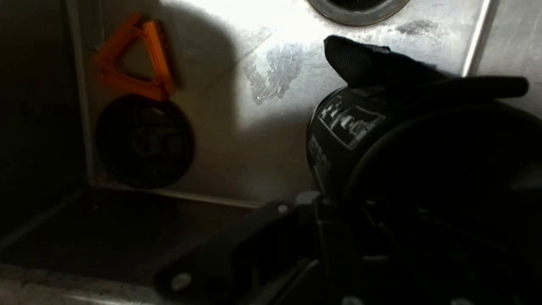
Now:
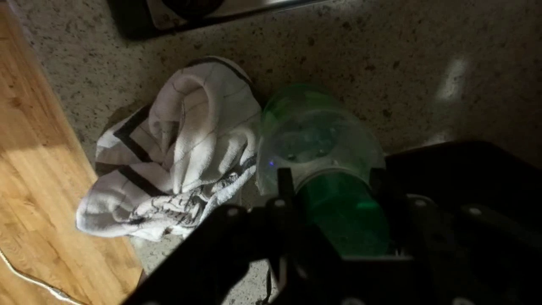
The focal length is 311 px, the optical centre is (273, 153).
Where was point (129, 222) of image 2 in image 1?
out of view
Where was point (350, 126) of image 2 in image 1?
moved
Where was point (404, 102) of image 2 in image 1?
out of view
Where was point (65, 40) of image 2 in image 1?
out of view
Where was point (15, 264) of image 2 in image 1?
out of view
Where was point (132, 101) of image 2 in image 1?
out of view
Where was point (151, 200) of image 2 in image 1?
out of view
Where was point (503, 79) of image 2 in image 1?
out of view
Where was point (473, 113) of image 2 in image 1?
out of view
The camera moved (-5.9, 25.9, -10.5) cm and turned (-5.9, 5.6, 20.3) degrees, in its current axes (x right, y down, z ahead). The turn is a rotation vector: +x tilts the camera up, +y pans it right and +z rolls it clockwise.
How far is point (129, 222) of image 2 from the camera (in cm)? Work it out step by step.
Same point in image 1: out of view, so can't triangulate
Estimated depth: about 32.6 cm
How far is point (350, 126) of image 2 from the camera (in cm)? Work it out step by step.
Same point in image 1: it moved, so can't triangulate
Estimated depth: about 19.1 cm
